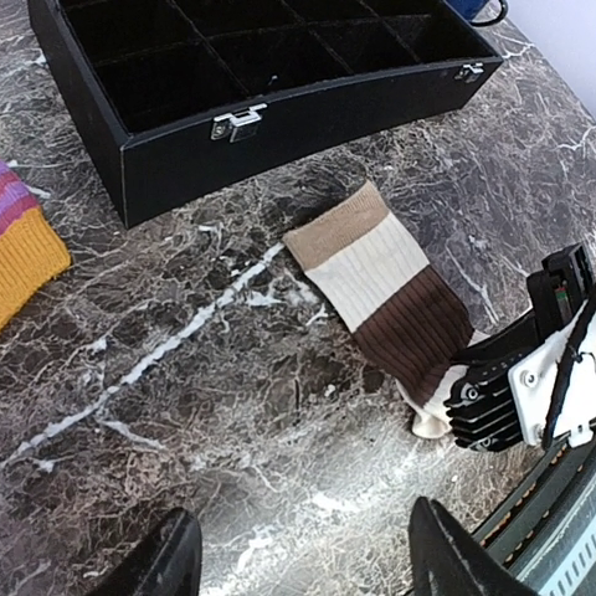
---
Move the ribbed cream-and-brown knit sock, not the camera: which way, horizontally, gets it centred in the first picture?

Left.

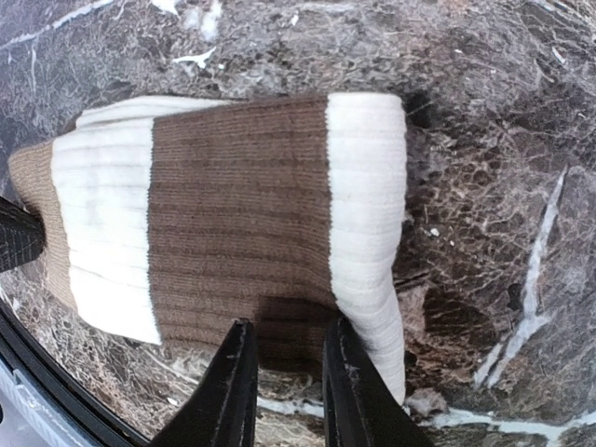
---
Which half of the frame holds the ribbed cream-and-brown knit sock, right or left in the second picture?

Left.

